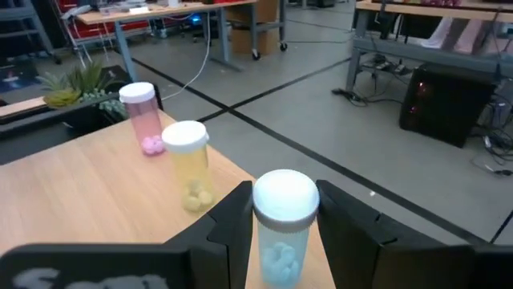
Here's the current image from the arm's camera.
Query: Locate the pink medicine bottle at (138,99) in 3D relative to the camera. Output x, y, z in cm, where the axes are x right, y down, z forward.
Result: (-9.4, -3.7, 20.4)
